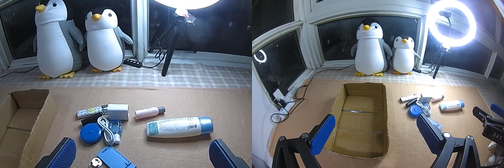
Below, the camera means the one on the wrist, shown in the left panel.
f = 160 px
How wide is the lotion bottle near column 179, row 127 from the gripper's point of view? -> 4.4 centimetres
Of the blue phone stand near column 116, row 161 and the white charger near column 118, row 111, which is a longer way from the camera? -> the white charger
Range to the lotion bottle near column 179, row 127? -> 31.9 centimetres
